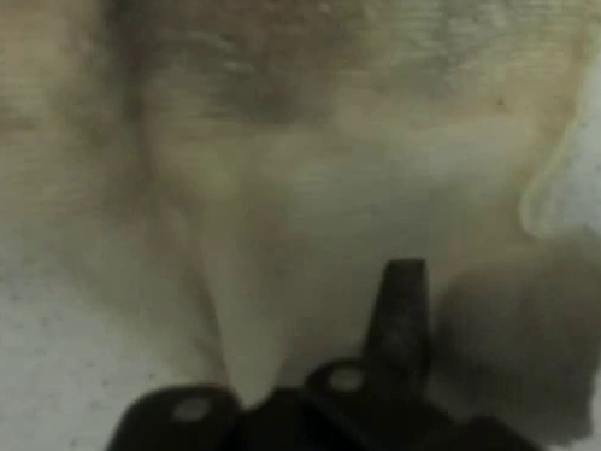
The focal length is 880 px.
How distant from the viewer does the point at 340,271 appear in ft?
0.67

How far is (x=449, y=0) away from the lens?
17.7cm

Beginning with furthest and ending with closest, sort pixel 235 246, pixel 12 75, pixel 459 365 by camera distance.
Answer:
1. pixel 459 365
2. pixel 235 246
3. pixel 12 75

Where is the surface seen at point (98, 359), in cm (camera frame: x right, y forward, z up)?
(-4.3, 21.2, -2.9)

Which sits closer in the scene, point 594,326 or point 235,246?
point 235,246

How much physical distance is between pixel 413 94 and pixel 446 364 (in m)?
0.08

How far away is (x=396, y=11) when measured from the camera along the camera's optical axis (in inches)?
7.03

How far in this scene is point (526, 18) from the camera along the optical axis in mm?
182

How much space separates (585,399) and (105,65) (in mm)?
160

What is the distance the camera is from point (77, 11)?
171mm

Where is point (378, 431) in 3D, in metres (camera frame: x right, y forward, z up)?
(0.009, 0.107, -0.024)

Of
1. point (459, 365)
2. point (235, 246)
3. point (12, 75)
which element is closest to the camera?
point (12, 75)

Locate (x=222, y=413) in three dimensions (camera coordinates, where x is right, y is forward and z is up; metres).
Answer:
(-0.009, 0.113, -0.023)

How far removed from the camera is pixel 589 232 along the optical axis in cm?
21.7

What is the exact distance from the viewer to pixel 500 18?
181 millimetres

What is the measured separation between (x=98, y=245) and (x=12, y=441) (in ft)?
0.18

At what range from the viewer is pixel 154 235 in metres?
0.20

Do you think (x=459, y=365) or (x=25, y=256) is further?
(x=459, y=365)

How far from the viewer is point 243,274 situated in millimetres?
202

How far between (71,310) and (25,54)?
58 mm

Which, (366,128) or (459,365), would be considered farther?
(459,365)

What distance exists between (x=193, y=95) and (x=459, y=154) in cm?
6.0

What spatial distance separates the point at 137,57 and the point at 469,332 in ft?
0.35
